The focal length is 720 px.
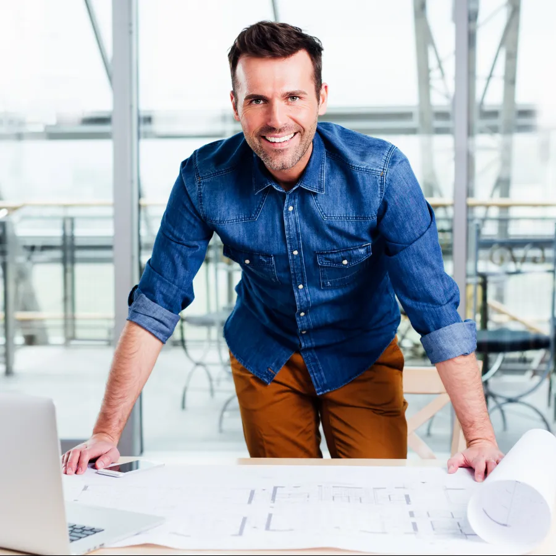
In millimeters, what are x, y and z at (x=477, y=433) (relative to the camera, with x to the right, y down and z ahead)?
(359, 280, 1284)

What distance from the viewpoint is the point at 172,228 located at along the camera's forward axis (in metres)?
1.55

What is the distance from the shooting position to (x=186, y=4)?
2816 mm

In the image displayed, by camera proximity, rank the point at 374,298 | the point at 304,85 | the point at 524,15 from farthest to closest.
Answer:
the point at 524,15 → the point at 374,298 → the point at 304,85

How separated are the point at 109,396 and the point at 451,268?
1.74 metres

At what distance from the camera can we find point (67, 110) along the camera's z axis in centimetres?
291

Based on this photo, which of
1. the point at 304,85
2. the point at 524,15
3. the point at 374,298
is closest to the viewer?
the point at 304,85

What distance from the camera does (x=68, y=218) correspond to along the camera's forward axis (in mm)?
2934

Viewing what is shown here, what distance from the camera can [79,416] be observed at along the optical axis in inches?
118

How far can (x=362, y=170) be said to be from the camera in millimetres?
1480

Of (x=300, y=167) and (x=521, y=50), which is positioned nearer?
(x=300, y=167)

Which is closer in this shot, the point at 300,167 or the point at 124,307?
the point at 300,167

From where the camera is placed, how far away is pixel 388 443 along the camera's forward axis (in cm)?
166

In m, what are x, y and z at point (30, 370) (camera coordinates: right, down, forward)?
(-1.05, 0.40, 3.04)

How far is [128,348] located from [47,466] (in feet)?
1.99

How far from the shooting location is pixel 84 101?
2.89 metres

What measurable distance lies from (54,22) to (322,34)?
1.08 m

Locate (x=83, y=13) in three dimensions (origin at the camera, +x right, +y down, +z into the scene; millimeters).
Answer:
(-776, -1052, 2848)

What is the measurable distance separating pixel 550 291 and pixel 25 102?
2243mm

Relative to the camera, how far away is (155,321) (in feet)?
4.80

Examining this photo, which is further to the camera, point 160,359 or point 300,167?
point 160,359

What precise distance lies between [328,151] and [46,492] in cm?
98

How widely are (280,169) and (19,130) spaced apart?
1.87 metres
